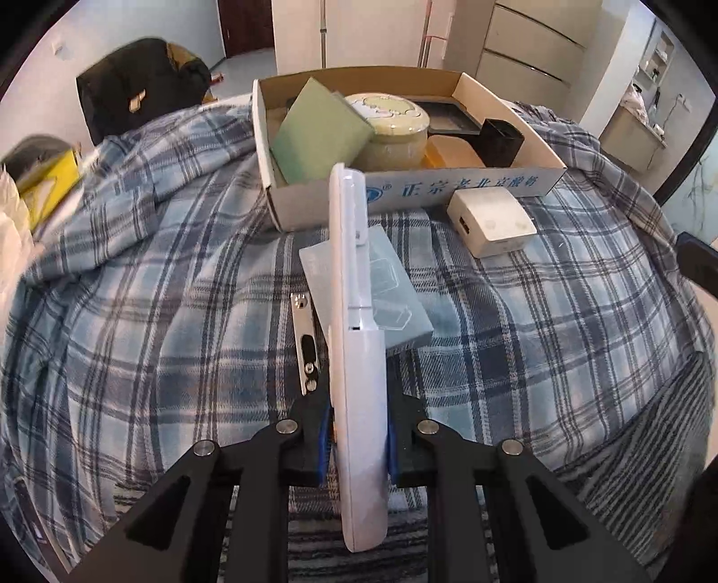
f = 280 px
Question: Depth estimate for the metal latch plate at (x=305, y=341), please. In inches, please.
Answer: Approximately 5.1 inches.

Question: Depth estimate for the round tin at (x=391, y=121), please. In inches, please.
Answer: Approximately 5.7 inches.

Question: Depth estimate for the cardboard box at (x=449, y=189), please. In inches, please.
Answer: Approximately 6.3 inches.

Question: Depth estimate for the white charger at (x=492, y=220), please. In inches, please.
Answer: Approximately 5.9 inches.

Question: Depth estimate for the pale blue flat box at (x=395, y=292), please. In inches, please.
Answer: Approximately 5.0 inches.

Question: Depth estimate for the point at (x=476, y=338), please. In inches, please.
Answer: Approximately 5.5 inches.

